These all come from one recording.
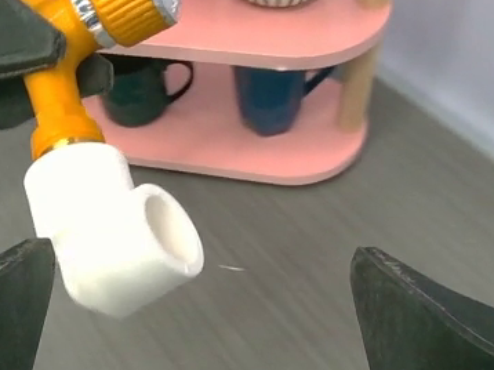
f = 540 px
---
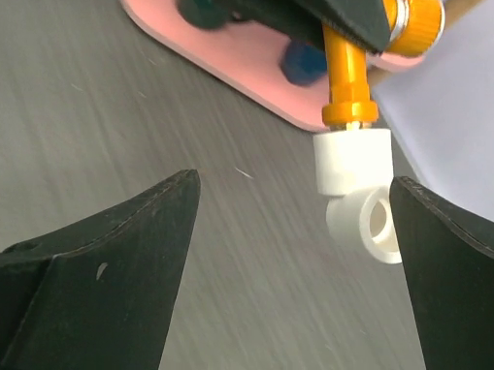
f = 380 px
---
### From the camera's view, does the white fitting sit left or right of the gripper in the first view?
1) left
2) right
1)

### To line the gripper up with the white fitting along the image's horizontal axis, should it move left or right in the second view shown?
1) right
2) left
1)

